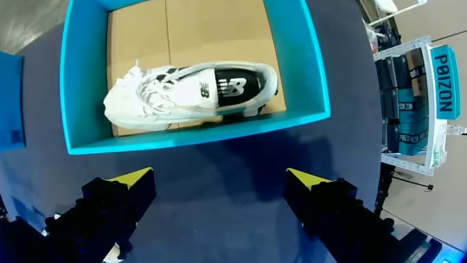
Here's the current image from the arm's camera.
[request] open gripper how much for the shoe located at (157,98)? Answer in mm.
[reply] about 73 mm
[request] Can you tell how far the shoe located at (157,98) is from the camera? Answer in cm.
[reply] about 24.6 cm
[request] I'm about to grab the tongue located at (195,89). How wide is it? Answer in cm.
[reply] about 4.4 cm
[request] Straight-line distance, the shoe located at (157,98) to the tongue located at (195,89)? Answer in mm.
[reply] about 57 mm
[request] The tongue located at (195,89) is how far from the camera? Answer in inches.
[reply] about 9.4 in
